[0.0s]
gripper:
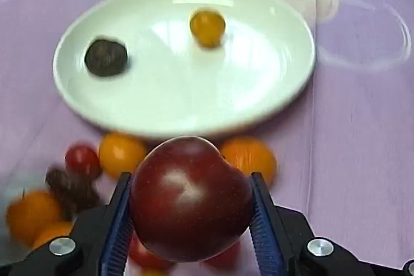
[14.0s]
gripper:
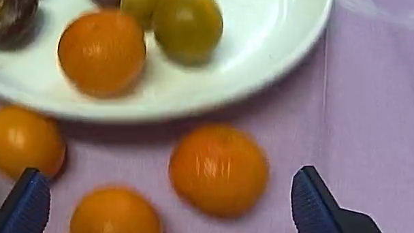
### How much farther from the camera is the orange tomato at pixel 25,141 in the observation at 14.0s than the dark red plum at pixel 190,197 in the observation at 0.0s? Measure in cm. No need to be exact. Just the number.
8

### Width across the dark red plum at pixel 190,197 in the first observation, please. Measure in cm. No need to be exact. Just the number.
4

